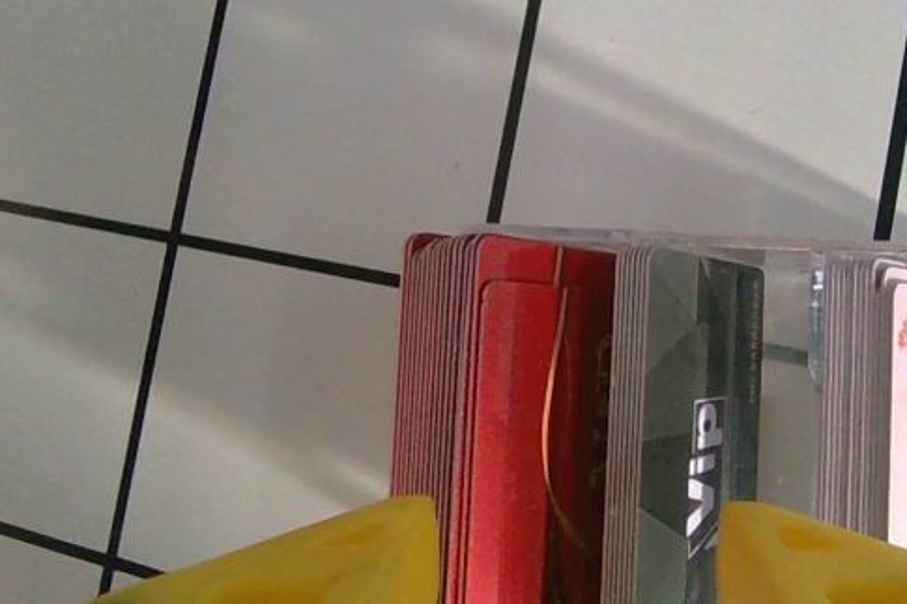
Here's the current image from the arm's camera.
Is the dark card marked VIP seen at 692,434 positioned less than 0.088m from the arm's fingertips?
yes
